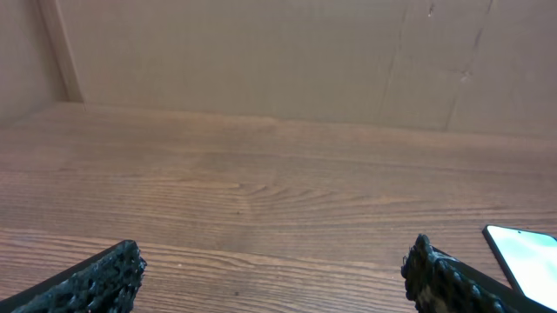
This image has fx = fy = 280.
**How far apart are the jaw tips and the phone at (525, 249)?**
about 14.0 in

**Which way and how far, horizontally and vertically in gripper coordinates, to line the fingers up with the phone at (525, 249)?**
right: 10.8 in, then down: 6.2 in

